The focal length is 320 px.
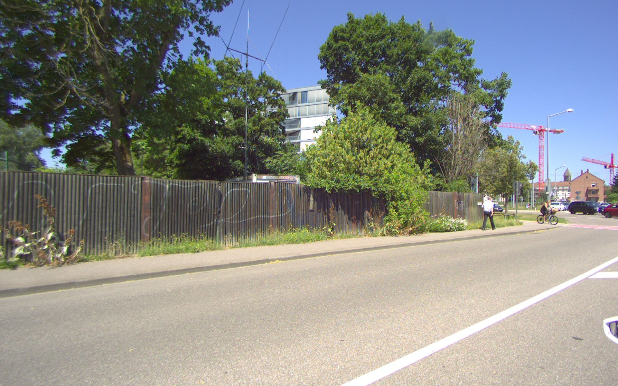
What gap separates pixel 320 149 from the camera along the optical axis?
66.9 feet

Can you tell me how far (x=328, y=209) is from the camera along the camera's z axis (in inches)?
488

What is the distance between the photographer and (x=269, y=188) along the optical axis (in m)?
11.0

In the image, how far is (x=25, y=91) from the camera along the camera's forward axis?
1253 centimetres

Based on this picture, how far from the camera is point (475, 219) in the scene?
19185mm

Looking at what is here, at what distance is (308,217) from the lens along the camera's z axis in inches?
476

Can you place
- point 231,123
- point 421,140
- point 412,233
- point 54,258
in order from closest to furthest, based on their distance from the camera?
1. point 54,258
2. point 412,233
3. point 421,140
4. point 231,123

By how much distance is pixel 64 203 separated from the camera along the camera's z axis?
7.69 meters

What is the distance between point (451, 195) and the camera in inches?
719

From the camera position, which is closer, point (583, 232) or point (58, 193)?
point (58, 193)

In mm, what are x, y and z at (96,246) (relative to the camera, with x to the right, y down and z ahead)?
(-5479, 1264, 8085)

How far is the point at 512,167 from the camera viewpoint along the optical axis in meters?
36.0

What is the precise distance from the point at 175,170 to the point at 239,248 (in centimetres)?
2432

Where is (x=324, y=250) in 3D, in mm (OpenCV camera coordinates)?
(399, 1546, 9322)

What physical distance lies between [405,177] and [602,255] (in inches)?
315

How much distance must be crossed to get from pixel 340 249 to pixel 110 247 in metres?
6.23

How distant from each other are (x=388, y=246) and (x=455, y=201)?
10003mm

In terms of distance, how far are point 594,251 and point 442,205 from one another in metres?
8.24

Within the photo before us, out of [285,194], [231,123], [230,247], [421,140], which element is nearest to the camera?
[230,247]

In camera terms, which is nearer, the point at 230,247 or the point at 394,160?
the point at 230,247

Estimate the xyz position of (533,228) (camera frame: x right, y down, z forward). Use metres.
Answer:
(12.87, 1.83, 18.35)

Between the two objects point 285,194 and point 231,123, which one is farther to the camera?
point 231,123

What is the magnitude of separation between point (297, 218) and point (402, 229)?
5.46 meters
